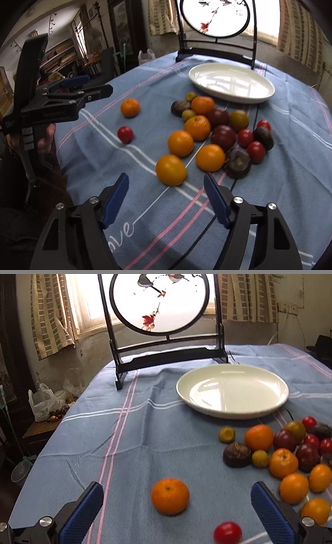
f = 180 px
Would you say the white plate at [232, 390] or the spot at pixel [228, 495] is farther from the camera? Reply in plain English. It's the white plate at [232, 390].
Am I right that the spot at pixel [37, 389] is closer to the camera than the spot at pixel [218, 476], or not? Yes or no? no
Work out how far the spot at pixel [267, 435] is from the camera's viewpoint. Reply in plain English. Maybe 23.2 centimeters.
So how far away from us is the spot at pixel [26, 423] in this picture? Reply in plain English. 118.7 centimeters, roughly.
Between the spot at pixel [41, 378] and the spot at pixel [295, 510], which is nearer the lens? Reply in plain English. The spot at pixel [295, 510], it seems.
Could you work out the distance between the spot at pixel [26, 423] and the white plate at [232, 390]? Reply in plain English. 154.8 centimeters or so.
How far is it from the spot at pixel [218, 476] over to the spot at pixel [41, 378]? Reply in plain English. I get 163.7 centimeters.
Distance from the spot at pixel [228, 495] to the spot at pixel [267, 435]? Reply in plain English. Close to 10.7 centimeters.
